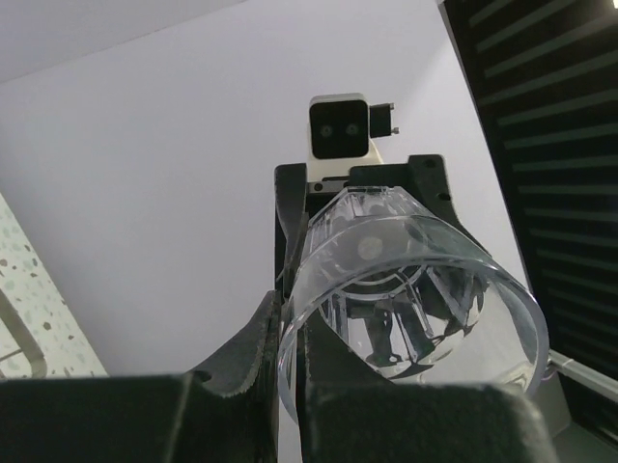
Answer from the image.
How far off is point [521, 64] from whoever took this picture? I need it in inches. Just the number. 84.2
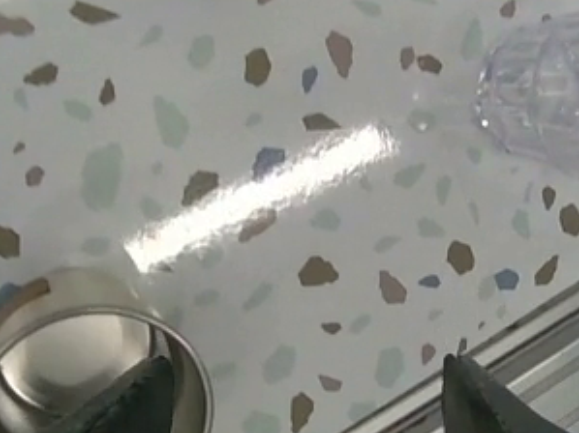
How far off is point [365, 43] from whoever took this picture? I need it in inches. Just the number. 13.6
